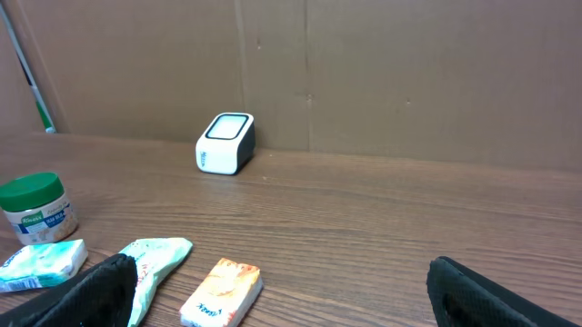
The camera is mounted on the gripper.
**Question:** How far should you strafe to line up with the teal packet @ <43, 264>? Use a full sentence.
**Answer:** The left/right gap between the gripper fingers and the teal packet @ <43, 264> measures 278 mm to the left.

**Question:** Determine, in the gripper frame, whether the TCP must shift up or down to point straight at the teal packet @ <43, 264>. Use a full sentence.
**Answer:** In the gripper's own frame, the vertical direction toward the teal packet @ <43, 264> is down.

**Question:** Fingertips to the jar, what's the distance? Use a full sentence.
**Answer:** The Euclidean distance from the gripper fingertips to the jar is 425 mm.

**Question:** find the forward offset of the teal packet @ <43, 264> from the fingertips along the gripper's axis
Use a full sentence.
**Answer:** The fingertips would draw even with the teal packet @ <43, 264> after a forward move of 178 mm.

